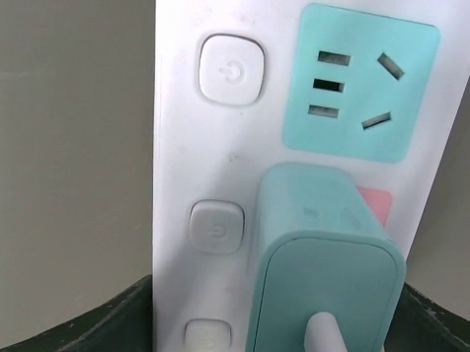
Operator: Were the teal plug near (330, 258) and the white power strip swapped, would the camera then see the white power strip to the right or left of the teal plug?
Options: left | right
Robot: right
Operator: Which side of the white power strip is the inner side, facing the teal plug, in the image, right or left?
Options: right | left
Robot: right
Operator: Which of the teal plug or the white power strip sits with a smaller gap to the image's upper border?
Options: the white power strip | the teal plug
Robot: the white power strip
